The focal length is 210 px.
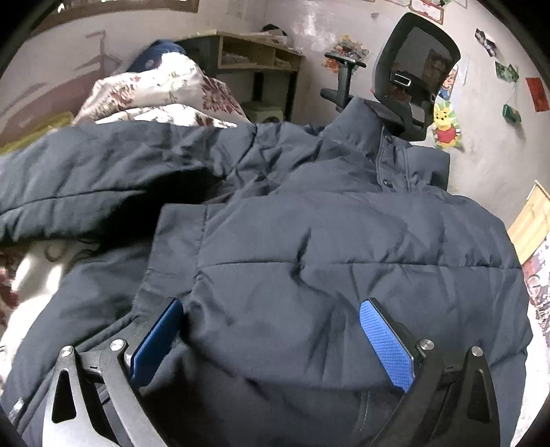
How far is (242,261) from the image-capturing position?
0.431ft

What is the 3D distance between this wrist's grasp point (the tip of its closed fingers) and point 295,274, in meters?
0.021

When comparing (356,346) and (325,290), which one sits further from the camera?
(325,290)

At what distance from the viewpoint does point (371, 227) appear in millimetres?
144

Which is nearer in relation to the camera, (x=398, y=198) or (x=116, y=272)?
(x=116, y=272)

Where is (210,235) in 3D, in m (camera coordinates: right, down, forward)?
(-0.044, -0.002, 0.149)

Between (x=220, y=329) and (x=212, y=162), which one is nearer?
(x=220, y=329)

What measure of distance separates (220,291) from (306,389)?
0.240 ft

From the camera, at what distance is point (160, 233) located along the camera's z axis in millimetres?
147

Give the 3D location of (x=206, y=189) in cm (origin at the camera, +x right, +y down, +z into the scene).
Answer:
(-6.8, -5.1, 20.9)

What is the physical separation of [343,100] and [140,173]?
85.1cm

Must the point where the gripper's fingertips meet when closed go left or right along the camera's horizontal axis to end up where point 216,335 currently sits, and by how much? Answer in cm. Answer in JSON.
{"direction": "left", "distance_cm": 3.0}

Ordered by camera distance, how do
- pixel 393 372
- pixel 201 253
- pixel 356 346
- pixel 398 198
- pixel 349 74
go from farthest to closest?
pixel 349 74 → pixel 398 198 → pixel 201 253 → pixel 356 346 → pixel 393 372

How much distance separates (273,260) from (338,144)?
0.227 meters

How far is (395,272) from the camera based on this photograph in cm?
12.0

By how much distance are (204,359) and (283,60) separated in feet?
4.777

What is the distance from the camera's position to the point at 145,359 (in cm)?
6.3

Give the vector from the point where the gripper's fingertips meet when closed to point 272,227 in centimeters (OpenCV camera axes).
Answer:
(-0.1, -4.4, 1.7)

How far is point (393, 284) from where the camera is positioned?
0.115 m

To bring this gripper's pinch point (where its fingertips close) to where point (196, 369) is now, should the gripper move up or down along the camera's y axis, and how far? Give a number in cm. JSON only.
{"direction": "down", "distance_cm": 3.1}

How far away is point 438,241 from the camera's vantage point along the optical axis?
13.7cm

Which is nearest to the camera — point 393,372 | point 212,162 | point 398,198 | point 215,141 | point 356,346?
point 393,372

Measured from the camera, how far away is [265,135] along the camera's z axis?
0.949 feet

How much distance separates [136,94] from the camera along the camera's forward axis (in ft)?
1.029

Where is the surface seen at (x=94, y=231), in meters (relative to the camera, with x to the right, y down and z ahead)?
(-0.141, -0.006, 0.124)

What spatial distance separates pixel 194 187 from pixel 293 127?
0.605ft

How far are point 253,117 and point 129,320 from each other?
133.2cm
